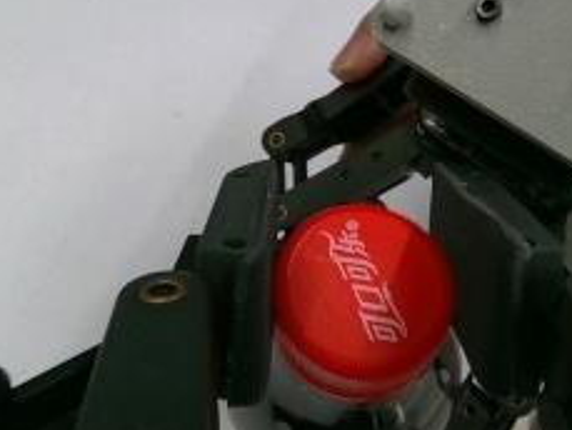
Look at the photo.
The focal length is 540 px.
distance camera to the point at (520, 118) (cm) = 9
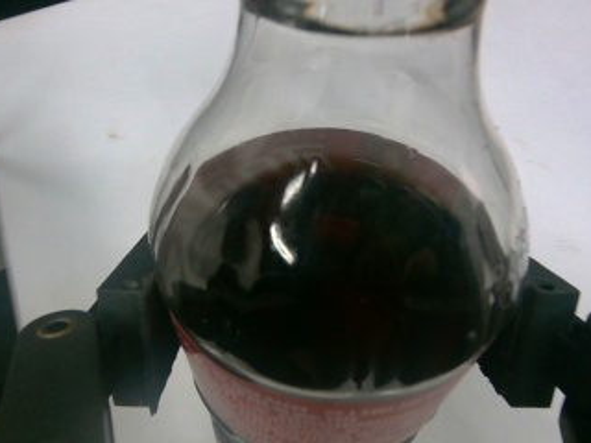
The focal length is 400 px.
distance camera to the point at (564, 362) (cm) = 7
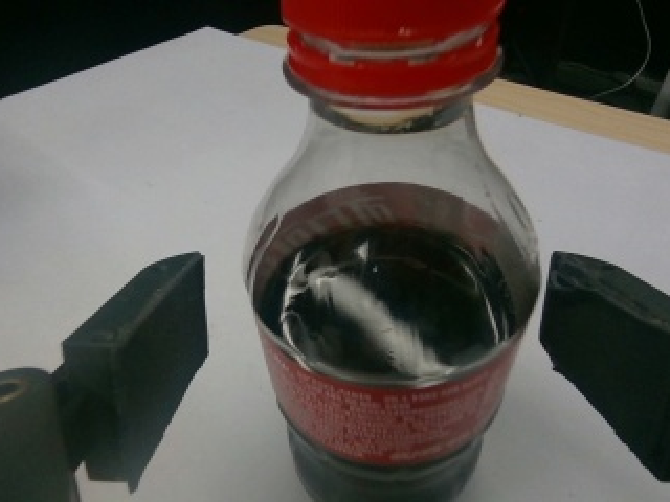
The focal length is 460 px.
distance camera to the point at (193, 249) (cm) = 25
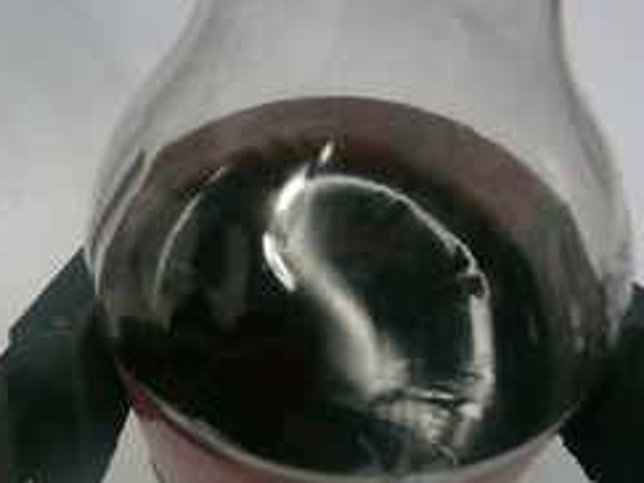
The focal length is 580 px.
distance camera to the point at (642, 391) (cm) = 8
